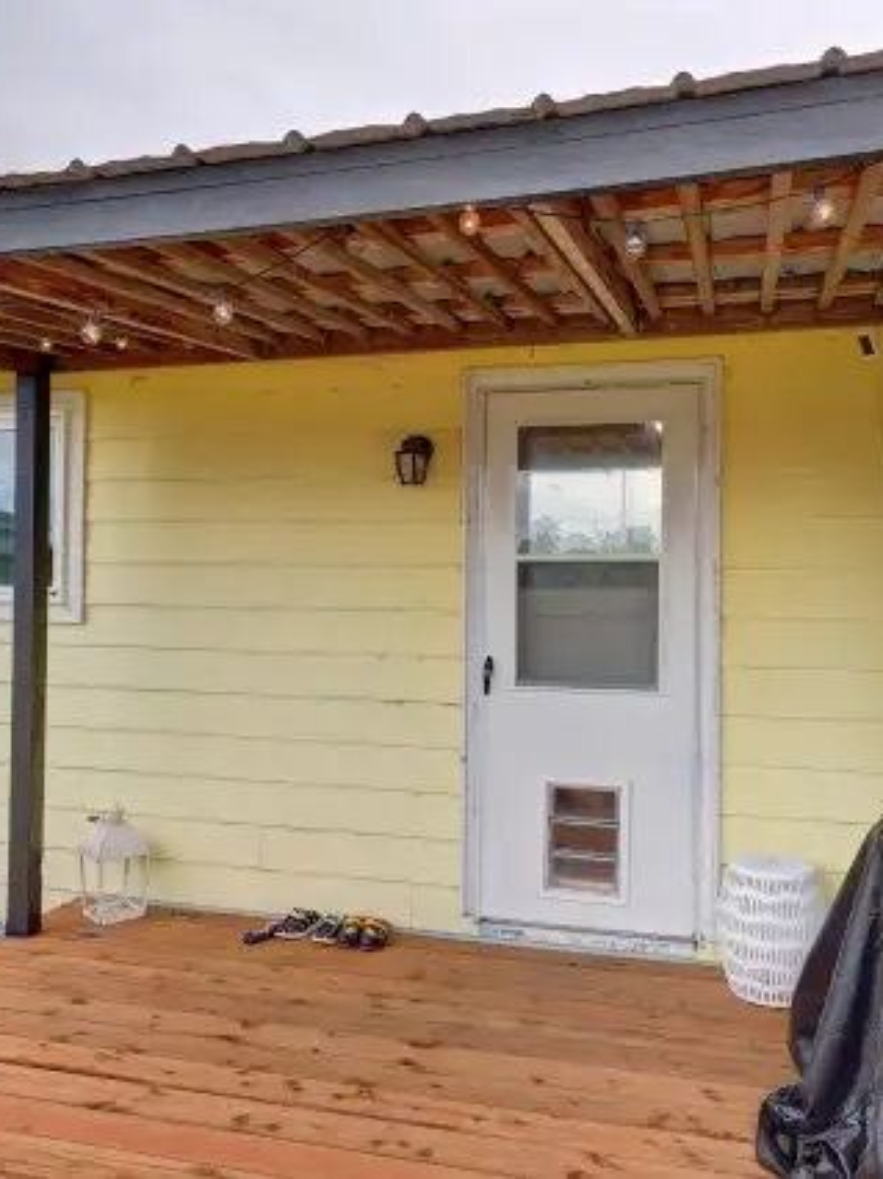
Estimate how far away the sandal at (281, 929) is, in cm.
390.0
